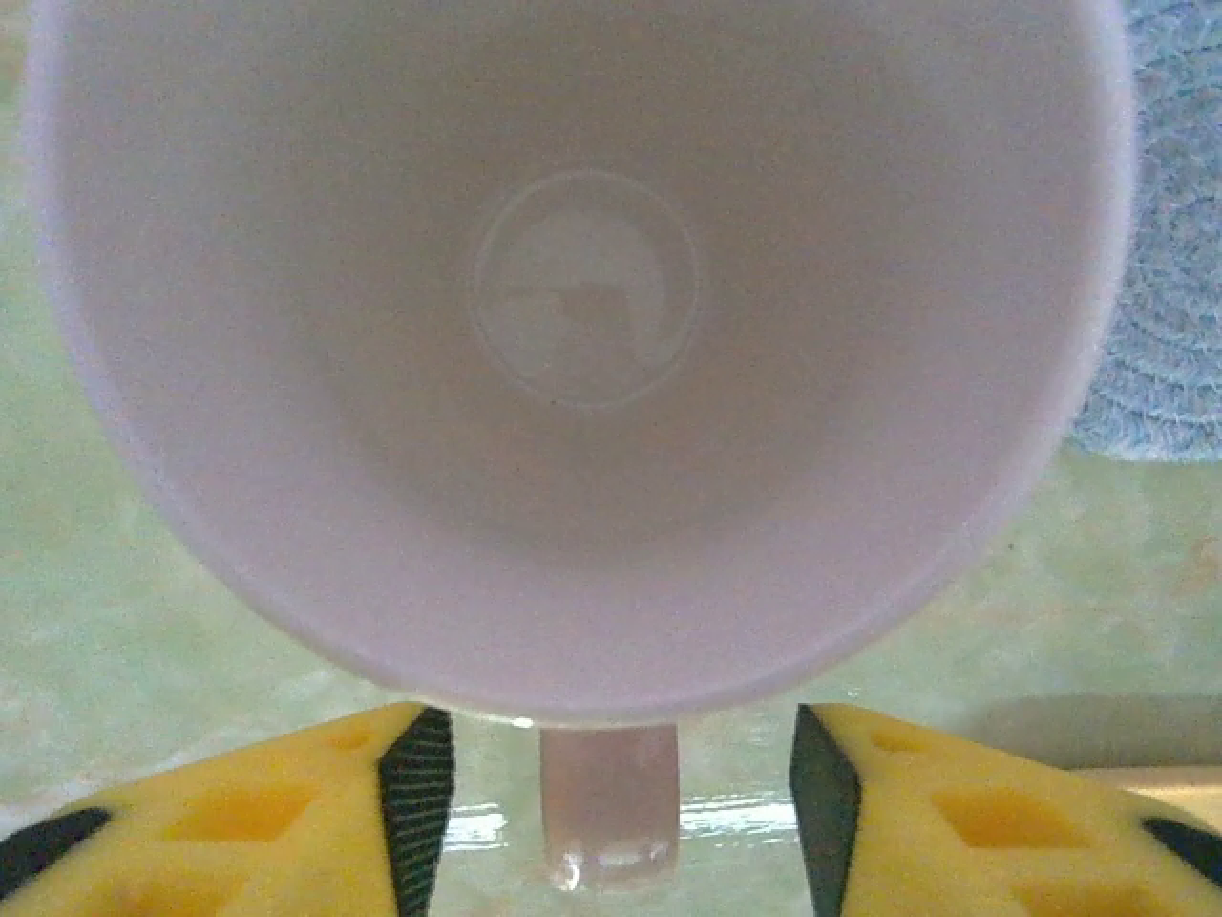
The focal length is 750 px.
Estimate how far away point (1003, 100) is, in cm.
6.2
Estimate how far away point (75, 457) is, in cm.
16.6
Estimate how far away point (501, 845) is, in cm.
18.4
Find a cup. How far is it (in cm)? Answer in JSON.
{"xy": [583, 358], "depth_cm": 15.6}
